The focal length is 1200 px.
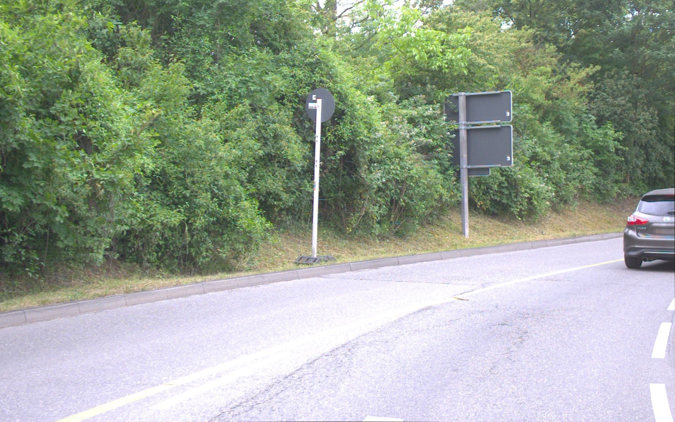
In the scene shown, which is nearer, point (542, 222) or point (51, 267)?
point (51, 267)

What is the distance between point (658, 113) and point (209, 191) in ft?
82.6

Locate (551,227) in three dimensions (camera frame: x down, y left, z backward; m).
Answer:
(0.56, -6.08, -33.85)

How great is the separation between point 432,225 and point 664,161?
17196mm

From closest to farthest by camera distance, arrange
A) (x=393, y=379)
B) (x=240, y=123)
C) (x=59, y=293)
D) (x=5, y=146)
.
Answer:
(x=393, y=379)
(x=5, y=146)
(x=59, y=293)
(x=240, y=123)

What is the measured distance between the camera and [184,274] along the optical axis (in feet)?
59.8

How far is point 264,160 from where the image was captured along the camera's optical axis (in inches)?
794

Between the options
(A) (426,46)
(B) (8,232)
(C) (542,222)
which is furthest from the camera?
(C) (542,222)

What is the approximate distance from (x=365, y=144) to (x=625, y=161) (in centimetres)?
1857

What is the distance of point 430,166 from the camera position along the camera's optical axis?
26.8 m

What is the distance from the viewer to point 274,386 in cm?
926

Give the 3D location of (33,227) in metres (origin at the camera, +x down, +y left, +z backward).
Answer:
(0.26, 3.84, -15.33)

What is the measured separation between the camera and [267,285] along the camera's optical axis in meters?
17.7

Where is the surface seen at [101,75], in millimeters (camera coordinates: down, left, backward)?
(-1698, 3046, -15698)

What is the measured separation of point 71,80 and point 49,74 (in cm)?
40

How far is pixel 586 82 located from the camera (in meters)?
37.9

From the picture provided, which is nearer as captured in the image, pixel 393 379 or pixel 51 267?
pixel 393 379

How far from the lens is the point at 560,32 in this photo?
41.1m

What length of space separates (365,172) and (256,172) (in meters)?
4.28

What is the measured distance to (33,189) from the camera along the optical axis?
45.9 feet

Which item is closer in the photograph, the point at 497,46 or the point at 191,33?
the point at 191,33

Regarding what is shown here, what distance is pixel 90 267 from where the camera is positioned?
1568 cm

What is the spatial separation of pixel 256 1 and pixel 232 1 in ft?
1.48
